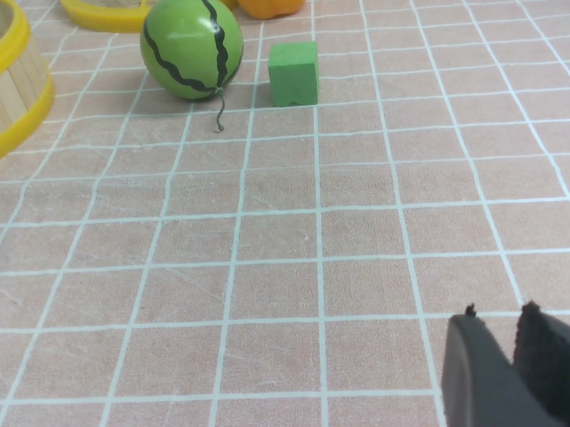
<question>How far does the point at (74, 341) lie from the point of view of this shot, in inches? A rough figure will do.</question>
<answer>11 in</answer>
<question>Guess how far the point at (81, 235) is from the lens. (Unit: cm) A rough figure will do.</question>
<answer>33 cm</answer>
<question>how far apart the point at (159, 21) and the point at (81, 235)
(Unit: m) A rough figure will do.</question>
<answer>0.16 m</answer>
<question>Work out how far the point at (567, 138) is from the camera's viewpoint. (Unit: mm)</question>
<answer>358 mm</answer>
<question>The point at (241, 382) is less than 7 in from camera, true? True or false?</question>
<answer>False</answer>
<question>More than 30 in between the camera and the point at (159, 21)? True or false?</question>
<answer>False</answer>
